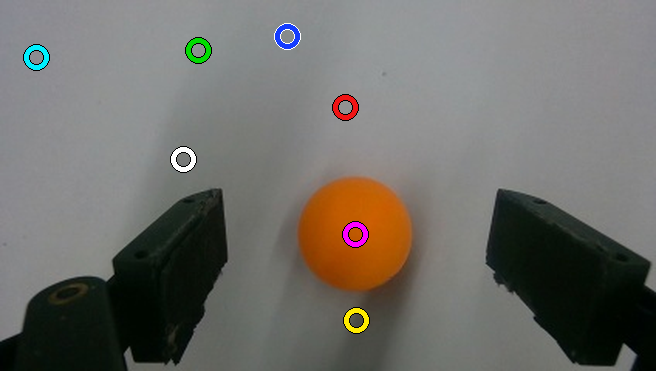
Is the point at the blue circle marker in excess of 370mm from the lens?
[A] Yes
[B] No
[B]
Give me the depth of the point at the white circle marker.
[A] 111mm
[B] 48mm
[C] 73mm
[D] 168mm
[D]
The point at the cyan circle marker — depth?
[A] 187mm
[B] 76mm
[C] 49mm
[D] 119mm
[A]
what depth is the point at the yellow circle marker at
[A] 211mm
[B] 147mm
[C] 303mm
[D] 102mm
[B]
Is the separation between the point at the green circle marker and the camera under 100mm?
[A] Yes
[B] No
[B]
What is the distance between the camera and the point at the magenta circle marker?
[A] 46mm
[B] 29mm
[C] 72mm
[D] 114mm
[D]
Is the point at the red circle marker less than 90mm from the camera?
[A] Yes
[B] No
[B]
